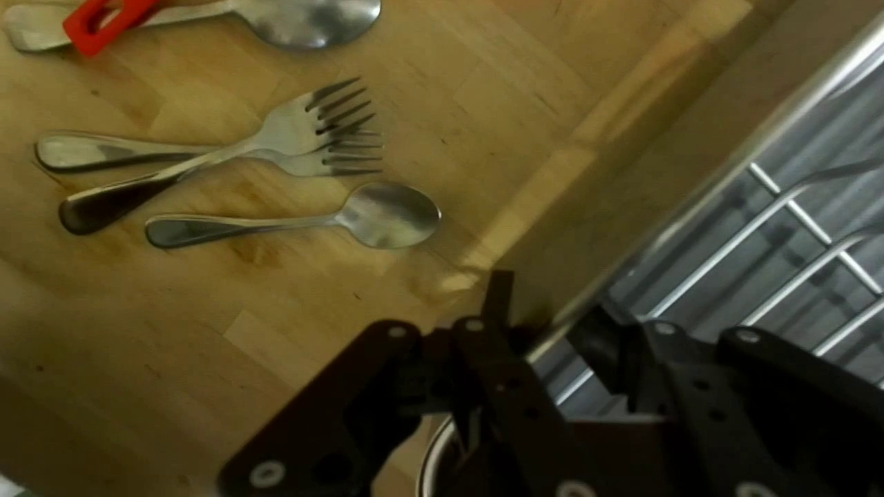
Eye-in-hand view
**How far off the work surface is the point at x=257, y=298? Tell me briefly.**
Measured up from the work surface, the point at x=257, y=298 is at 0.0 centimetres.

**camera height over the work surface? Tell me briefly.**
The lens's height over the work surface is 25.7 centimetres.

